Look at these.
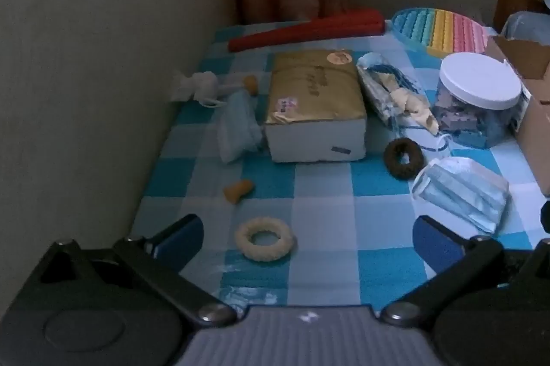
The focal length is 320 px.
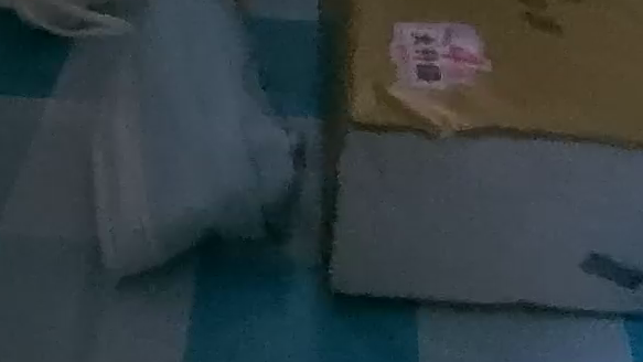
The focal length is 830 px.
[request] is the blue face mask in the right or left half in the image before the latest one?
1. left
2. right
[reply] 2
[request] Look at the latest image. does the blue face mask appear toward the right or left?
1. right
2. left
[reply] 2
